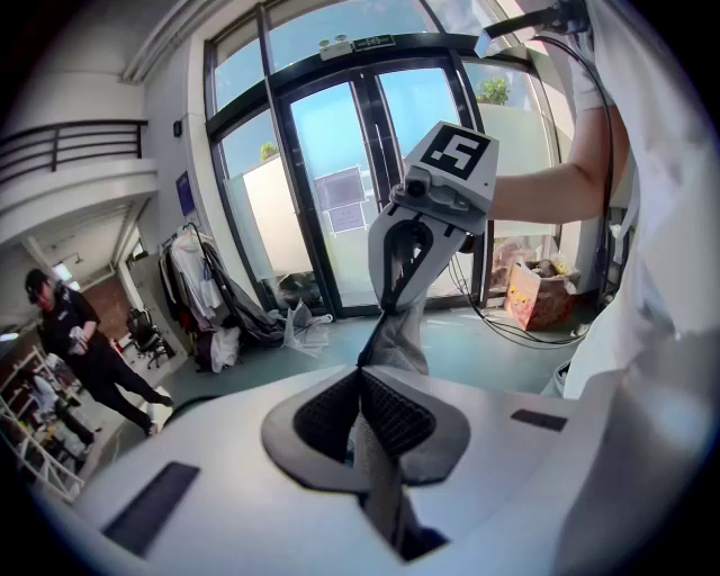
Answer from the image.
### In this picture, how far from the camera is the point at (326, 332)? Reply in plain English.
From the viewpoint of this photo, the point at (326, 332) is 1.84 m away.

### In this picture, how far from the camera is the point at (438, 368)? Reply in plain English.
From the viewpoint of this photo, the point at (438, 368) is 1.18 m away.

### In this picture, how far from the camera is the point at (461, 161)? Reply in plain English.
From the viewpoint of this photo, the point at (461, 161) is 0.12 m away.

